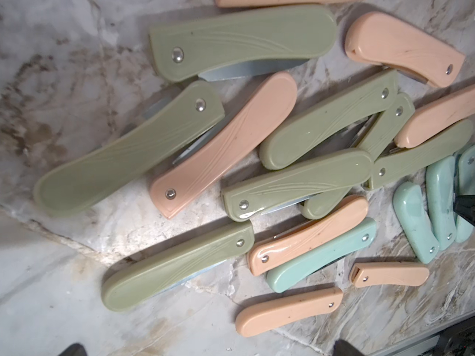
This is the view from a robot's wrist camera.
> Which side edge of the image does the sage green knife located at (x=87, y=179) fail to be nearer to than the sage-green fruit knife located at (x=163, y=270), left or right?
Right
> If this photo were flipped horizontally, left to right, would the sage-green fruit knife located at (x=163, y=270) be on the right or left side of the sage green knife located at (x=87, y=179)?
Left
